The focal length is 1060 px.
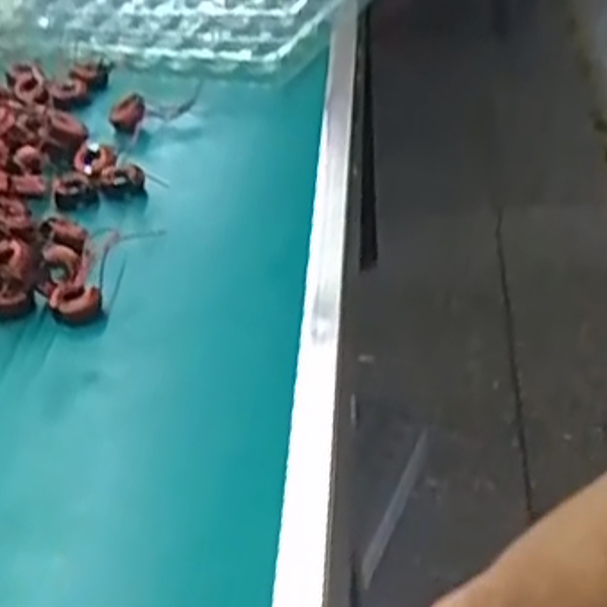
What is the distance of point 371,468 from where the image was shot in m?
1.332

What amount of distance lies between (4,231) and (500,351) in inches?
42.84

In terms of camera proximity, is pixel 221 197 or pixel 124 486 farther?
pixel 221 197

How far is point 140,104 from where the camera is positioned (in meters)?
0.715

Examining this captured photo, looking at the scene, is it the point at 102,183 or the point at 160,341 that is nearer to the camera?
the point at 160,341

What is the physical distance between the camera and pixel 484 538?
1.426m

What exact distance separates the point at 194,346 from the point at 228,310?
3.6 centimetres

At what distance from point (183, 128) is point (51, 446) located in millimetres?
323

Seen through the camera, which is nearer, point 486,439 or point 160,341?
point 160,341

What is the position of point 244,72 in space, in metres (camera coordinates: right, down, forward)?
(-0.043, -0.164, 0.772)

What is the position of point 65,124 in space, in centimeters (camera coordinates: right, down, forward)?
(-15.2, -11.4, 67.8)

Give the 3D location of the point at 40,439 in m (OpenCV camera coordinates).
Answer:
(-0.119, 0.061, 0.471)

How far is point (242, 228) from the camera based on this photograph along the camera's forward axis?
2.028 ft

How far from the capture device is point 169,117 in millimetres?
726

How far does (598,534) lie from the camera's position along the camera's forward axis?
34.7 cm

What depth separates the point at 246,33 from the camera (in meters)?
0.780

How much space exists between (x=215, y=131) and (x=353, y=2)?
19.5 cm

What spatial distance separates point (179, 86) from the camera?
78.5cm

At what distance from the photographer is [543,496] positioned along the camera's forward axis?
135.3cm

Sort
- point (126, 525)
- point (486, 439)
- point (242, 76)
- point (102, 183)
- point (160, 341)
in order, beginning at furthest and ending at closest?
point (486, 439) > point (242, 76) > point (102, 183) > point (160, 341) > point (126, 525)

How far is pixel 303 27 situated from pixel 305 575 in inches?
18.90

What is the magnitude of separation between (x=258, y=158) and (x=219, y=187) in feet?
0.139

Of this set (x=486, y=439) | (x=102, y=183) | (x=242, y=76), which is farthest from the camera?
(x=486, y=439)
